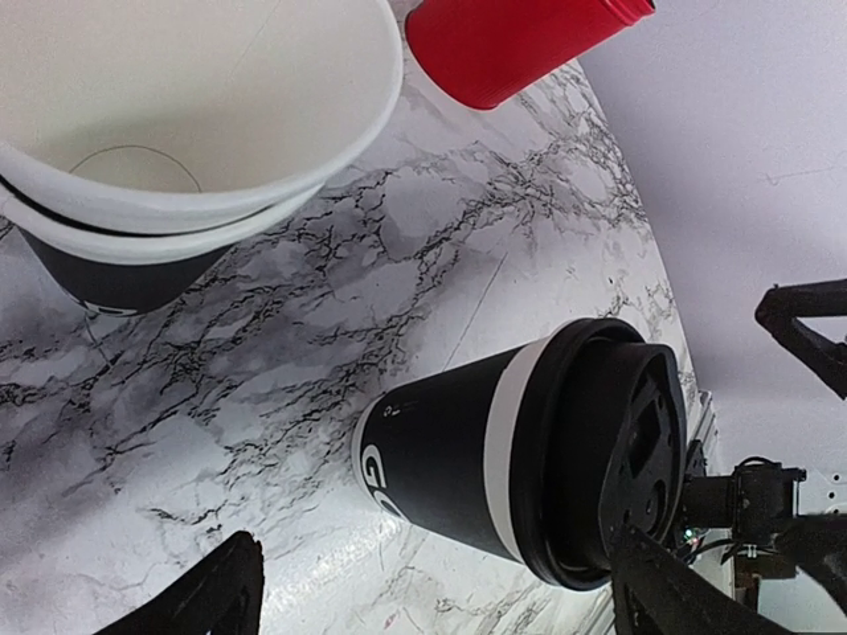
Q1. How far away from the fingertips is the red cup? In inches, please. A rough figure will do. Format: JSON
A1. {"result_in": 12}

